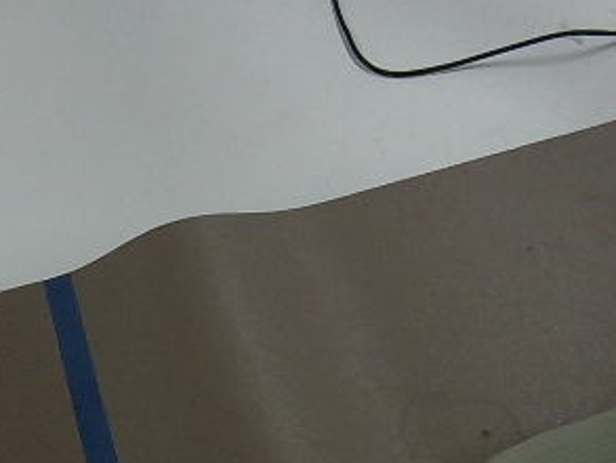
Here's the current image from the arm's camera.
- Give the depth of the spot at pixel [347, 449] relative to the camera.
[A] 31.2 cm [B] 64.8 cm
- A
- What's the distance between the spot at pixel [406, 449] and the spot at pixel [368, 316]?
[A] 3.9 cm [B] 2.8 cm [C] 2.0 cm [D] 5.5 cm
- D
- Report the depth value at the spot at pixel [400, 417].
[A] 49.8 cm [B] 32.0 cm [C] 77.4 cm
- B
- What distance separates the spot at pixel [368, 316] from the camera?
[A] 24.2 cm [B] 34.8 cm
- B
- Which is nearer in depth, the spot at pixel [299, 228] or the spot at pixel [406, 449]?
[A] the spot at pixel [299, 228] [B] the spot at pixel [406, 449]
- B
